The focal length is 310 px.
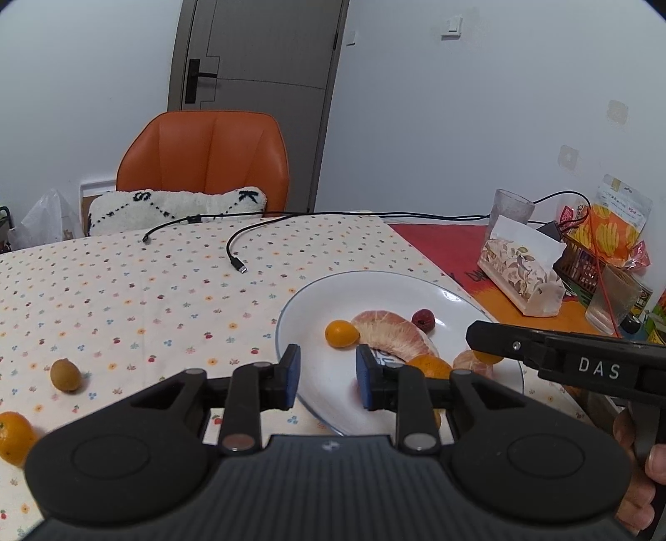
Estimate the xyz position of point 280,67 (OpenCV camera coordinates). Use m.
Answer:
(-0.261, -1.107, 1.345)

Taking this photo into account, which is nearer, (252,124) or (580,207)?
(580,207)

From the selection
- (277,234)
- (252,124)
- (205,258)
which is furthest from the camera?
(252,124)

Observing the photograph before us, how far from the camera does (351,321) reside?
0.922 feet

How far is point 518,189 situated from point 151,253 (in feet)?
2.93

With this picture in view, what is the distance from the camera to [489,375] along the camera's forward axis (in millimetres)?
220

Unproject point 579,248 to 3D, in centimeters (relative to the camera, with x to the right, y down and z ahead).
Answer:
(53.2, -6.3, 50.2)

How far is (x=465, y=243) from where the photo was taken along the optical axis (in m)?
0.56

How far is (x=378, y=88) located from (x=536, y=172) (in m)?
0.85

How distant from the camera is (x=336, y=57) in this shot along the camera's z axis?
141.7 cm

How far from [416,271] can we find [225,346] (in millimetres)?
275

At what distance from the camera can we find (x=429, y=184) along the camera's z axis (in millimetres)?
1058

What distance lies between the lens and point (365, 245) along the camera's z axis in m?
0.47

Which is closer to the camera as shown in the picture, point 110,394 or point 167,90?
point 110,394

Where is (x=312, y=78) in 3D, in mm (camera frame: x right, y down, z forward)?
(-99, -1095, 1451)

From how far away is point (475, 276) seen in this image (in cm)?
44.8

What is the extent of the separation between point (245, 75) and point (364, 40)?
63.1 centimetres

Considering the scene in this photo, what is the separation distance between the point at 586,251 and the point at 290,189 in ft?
5.18

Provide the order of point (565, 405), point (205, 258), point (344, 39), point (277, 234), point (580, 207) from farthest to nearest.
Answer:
point (344, 39)
point (580, 207)
point (277, 234)
point (205, 258)
point (565, 405)

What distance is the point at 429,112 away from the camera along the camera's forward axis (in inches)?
38.75

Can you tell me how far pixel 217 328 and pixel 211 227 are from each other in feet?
0.76

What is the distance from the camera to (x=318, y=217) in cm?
52.9

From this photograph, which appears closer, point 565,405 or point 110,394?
point 110,394
